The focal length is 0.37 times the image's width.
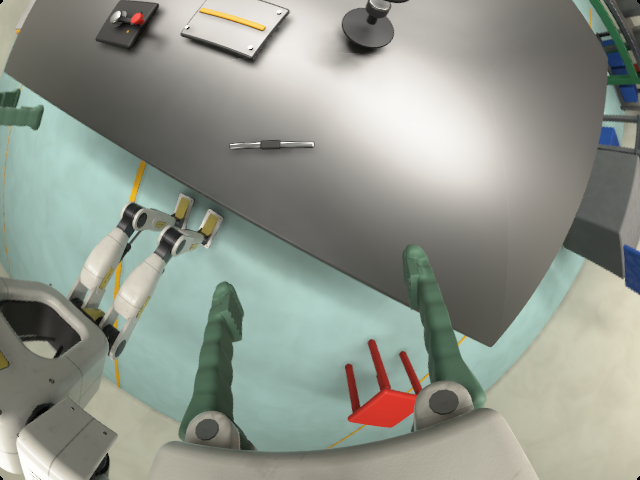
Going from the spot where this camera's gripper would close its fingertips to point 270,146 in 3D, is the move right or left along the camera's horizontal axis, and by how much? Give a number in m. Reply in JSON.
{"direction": "left", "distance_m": 0.082}

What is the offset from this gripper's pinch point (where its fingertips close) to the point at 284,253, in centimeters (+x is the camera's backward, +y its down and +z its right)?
(-118.6, 4.5, -20.3)

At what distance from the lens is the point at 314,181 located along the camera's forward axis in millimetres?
412

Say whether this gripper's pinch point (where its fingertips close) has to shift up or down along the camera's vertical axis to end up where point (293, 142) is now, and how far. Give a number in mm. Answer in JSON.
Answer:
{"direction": "up", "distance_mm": 195}

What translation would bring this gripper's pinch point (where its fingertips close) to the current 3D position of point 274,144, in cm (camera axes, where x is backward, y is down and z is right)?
(-20.1, -19.2, -7.6)

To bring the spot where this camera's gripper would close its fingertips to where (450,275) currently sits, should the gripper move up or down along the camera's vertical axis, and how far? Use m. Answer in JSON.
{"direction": "down", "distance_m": 0.049}

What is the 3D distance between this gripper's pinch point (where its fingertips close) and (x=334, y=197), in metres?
0.272

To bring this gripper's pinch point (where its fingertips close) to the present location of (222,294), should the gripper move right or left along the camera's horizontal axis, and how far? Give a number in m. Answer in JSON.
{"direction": "left", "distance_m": 0.068}

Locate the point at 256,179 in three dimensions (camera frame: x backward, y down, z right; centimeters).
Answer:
(-40.6, -10.7, -11.3)

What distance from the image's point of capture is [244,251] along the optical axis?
1346 millimetres

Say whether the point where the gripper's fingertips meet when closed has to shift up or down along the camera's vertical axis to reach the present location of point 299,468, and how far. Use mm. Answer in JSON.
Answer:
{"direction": "down", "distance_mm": 20}

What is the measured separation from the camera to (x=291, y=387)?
68.61 inches

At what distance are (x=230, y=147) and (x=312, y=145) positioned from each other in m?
0.142

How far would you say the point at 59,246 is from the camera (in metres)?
1.260

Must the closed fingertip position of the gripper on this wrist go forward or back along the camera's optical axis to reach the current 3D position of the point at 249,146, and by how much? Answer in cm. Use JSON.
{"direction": "forward", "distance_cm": 20.1}

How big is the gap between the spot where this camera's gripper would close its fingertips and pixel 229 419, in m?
0.120

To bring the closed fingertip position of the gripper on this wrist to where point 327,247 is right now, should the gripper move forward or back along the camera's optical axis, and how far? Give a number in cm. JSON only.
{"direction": "forward", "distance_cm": 27.8}

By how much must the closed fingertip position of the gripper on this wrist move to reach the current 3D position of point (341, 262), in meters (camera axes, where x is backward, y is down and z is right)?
(-0.289, 0.012, 0.042)

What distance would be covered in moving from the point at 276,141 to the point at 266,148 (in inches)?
0.82
